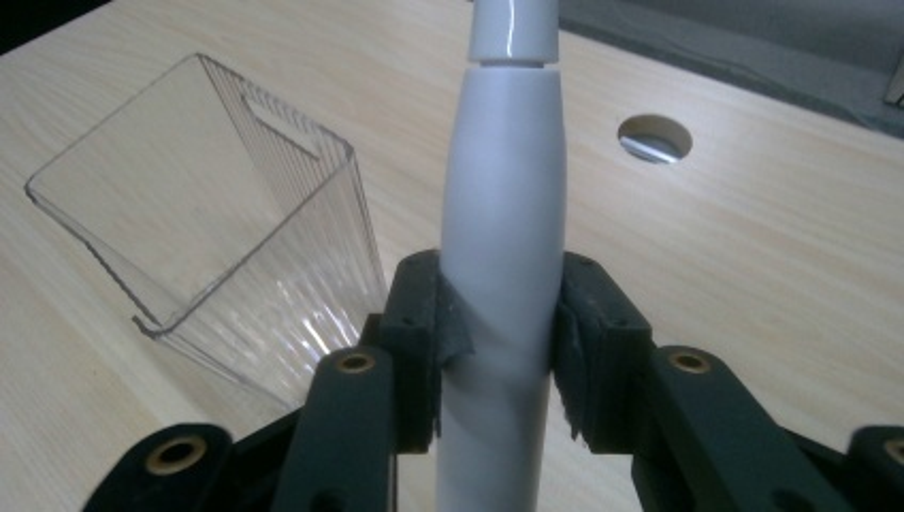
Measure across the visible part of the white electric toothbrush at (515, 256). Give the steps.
Actual span: about 2.3 cm
Opposite edges: (440, 253), (561, 258)
Span in pixels = sqrt((561 - 440)^2 + (258 - 253)^2) = 121 px
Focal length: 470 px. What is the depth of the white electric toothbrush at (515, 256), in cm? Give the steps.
Depth = focal length * actual span / span in pixels = 470 * 2.3 / 121 = 8.9 cm
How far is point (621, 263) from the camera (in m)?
0.267
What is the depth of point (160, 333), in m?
0.138
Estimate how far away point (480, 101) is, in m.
0.081
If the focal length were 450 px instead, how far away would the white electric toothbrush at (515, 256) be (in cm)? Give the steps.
Depth = focal length * actual span / span in pixels = 450 * 2.3 / 121 = 8.6 cm
